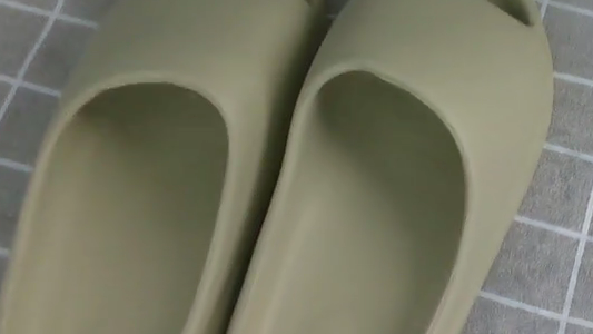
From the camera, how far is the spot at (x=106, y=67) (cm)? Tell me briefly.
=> Seen from the camera, the spot at (x=106, y=67) lies at a depth of 45.2 cm.
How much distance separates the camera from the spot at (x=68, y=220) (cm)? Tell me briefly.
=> Relative to the camera, the spot at (x=68, y=220) sits at a depth of 47.7 cm.
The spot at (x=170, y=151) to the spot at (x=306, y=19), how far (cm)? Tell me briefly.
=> A string stretched from the spot at (x=170, y=151) to the spot at (x=306, y=19) would measure 8.9 cm.
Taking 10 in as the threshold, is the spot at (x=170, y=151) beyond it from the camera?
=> yes
